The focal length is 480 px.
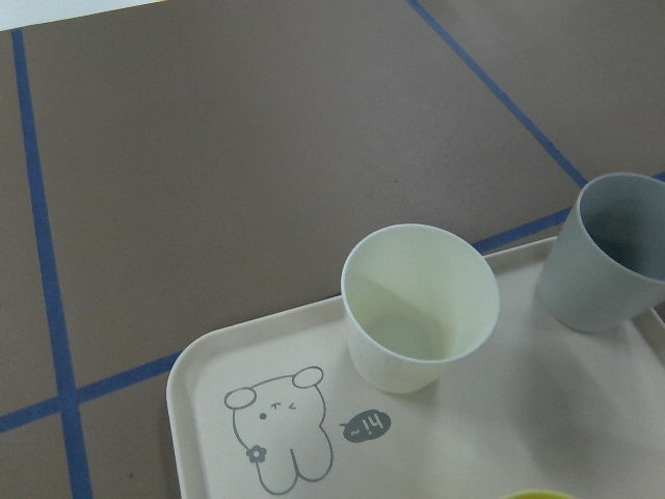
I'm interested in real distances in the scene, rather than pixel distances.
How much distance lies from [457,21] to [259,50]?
21.5cm

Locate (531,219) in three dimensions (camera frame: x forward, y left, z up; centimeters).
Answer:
(36.8, -15.1, 2.5)

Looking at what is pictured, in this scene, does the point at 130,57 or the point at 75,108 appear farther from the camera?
the point at 130,57

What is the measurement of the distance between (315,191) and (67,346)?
199 millimetres

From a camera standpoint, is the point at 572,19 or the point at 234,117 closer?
the point at 234,117

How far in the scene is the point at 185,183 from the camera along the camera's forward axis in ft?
1.22

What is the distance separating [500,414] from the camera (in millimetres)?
283

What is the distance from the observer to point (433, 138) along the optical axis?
0.41 meters

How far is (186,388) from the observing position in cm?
28.2

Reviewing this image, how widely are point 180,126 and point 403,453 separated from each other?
1.011 ft

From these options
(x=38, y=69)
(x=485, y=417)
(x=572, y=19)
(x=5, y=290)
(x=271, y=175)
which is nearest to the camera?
(x=485, y=417)

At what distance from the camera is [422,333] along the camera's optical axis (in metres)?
0.31

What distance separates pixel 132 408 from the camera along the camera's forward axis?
0.912ft

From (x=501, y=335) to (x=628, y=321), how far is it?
88 millimetres

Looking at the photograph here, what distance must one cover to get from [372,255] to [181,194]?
0.595ft

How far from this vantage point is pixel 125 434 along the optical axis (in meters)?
0.27

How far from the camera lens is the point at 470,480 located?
10.36 inches

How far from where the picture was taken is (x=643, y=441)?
0.28 meters

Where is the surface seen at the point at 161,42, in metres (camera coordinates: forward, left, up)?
(0.470, 0.167, 0.205)

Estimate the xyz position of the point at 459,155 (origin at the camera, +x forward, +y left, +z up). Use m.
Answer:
(0.403, -0.106, 0.081)

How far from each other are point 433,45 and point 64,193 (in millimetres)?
367

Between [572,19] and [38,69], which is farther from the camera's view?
[572,19]

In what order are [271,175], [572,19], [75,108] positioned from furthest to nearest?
[572,19]
[75,108]
[271,175]
